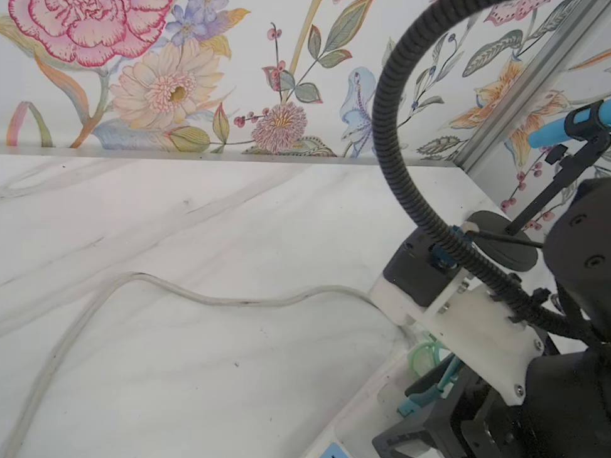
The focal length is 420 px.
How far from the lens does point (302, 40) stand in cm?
56.2

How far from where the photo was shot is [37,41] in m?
0.389

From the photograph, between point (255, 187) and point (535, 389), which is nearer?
point (535, 389)

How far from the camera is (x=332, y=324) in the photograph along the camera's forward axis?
18.05 inches

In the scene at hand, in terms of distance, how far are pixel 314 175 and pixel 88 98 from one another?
328 mm

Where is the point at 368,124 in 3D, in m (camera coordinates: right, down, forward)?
(0.095, -0.159, 0.747)

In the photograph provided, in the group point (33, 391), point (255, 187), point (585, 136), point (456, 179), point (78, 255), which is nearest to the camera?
point (33, 391)

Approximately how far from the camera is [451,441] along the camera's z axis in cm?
22.9

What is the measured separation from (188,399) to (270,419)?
73 mm

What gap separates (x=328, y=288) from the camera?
0.488 m

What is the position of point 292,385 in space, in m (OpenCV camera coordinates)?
(-0.014, 0.134, 0.384)

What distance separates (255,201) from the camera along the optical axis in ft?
1.770

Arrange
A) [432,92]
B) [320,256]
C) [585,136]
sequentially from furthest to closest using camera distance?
[432,92] → [585,136] → [320,256]

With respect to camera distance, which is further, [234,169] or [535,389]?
[234,169]

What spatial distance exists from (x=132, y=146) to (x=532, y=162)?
2.356 ft

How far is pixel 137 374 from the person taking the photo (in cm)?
31.9

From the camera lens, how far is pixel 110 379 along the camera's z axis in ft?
0.999

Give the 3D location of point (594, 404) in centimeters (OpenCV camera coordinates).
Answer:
(11.9, 7.1, 20.7)

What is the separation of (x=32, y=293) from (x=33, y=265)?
0.029m

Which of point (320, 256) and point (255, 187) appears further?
point (255, 187)

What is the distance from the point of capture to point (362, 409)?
0.339 meters

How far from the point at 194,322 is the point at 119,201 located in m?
0.158

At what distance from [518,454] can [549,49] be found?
78.7 cm
